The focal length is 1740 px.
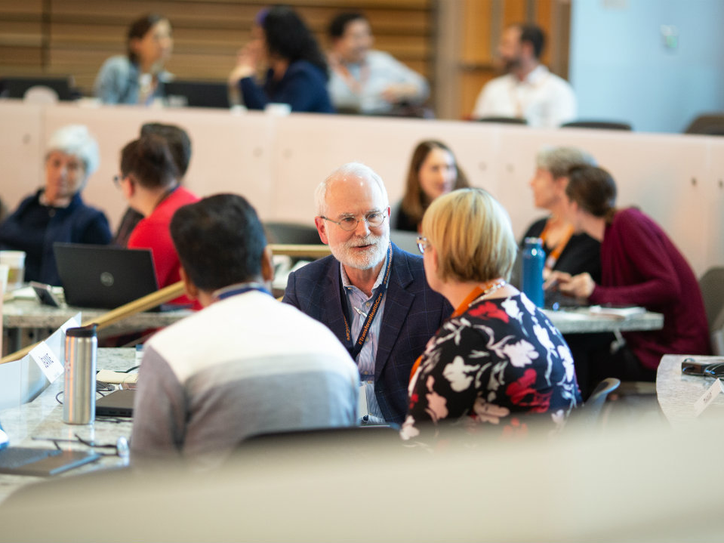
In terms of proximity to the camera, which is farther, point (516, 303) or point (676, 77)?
point (676, 77)

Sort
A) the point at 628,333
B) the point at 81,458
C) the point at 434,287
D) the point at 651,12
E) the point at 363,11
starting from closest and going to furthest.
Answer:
the point at 81,458 < the point at 434,287 < the point at 628,333 < the point at 651,12 < the point at 363,11

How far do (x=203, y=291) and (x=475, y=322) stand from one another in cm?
63

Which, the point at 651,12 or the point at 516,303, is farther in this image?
the point at 651,12

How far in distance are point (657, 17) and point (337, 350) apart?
40.9ft

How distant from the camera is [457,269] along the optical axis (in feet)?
12.1

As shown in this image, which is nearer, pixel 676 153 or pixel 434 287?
pixel 434 287

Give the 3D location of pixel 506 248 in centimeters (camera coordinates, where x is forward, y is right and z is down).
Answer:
(370, 31, -5)

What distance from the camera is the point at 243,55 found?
44.4ft

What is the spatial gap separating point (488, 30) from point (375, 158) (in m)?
5.73

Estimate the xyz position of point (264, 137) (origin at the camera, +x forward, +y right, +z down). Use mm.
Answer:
(11320, -633, -874)

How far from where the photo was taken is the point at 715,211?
9743 mm

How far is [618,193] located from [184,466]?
7.91m

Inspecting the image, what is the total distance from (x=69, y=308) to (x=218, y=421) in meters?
3.88

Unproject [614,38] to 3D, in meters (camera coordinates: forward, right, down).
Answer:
(14.84, 2.16, -1.98)

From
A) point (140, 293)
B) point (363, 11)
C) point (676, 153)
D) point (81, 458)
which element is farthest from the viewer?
point (363, 11)

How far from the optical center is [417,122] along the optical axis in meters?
11.1

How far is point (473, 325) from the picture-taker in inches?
134

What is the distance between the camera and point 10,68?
57.7 feet

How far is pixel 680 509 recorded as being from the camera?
75cm

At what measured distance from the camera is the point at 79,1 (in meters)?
17.8

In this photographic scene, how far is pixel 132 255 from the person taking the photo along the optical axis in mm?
6183

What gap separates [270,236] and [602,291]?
144 cm
